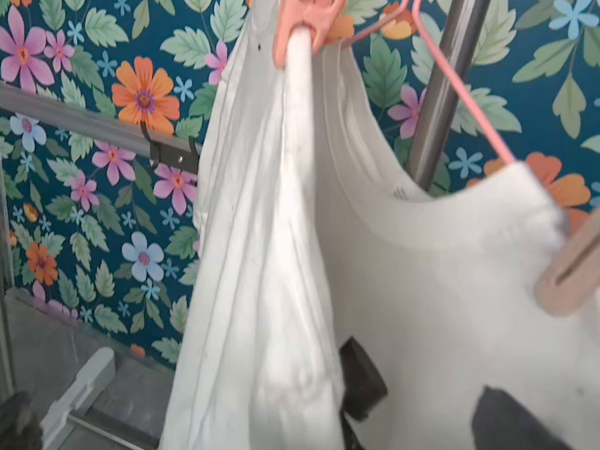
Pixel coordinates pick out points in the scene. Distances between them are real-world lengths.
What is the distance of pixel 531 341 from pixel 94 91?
64.1 centimetres

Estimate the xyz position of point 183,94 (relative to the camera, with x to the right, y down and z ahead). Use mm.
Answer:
(-161, -169, 574)

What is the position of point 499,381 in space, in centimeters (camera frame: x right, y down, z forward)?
(6.9, 5.0, 17.3)

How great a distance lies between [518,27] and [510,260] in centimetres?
34.7

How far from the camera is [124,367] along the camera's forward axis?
2.511 ft

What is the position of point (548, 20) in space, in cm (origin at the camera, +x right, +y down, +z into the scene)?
(23.1, -18.1, 42.5)

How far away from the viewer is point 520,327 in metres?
0.169

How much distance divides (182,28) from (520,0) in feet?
1.241

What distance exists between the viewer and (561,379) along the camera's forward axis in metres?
0.153

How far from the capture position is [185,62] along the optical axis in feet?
1.813

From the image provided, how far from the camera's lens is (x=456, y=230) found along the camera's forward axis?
19.6cm

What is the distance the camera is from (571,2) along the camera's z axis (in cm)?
41.4

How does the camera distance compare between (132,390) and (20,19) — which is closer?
(20,19)

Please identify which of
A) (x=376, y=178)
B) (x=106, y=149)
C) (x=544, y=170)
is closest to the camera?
(x=376, y=178)

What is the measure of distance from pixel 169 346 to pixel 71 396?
0.172m

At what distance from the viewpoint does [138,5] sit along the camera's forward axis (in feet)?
1.768

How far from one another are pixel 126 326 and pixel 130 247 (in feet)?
0.543

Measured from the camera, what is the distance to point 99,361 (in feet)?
2.381

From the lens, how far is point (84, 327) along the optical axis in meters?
0.836

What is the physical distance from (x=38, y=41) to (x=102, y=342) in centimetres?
51.0

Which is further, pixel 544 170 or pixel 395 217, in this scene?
pixel 544 170

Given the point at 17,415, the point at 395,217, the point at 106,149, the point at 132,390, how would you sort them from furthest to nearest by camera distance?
the point at 132,390, the point at 106,149, the point at 395,217, the point at 17,415

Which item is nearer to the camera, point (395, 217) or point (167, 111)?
point (395, 217)
